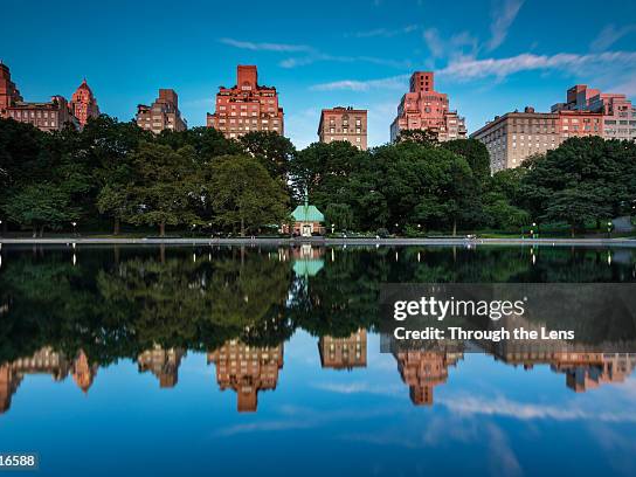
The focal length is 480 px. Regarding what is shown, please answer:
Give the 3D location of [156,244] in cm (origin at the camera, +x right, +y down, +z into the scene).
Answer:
(-1372, 54, 4056)

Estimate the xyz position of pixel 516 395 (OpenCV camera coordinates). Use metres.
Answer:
(2.12, 1.68, 5.14)

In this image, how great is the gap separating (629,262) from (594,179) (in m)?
39.2

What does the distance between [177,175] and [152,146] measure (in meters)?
4.13

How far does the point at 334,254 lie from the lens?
2897 cm

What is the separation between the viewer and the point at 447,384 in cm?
551

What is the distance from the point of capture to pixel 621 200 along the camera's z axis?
51633 millimetres

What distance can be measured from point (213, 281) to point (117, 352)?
7.50 metres

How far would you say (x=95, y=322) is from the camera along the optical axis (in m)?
8.39

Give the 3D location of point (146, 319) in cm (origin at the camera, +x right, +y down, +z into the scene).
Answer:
(-308, 146, 861)

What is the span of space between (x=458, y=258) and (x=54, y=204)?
43.4m

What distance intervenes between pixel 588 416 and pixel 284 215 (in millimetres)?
46421

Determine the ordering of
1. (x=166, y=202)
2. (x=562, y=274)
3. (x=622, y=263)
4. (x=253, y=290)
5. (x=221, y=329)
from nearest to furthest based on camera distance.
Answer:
(x=221, y=329)
(x=253, y=290)
(x=562, y=274)
(x=622, y=263)
(x=166, y=202)

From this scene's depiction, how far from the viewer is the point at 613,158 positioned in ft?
180

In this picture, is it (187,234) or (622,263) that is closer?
(622,263)

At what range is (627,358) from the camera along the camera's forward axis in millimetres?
6443

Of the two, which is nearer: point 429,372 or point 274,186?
point 429,372

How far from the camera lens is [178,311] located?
9338mm

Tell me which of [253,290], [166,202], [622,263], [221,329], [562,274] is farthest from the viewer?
[166,202]

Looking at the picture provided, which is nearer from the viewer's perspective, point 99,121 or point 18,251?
point 18,251

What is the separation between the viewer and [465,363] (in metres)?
6.30

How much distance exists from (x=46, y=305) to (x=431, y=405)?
838 cm

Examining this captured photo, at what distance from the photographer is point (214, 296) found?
11207mm
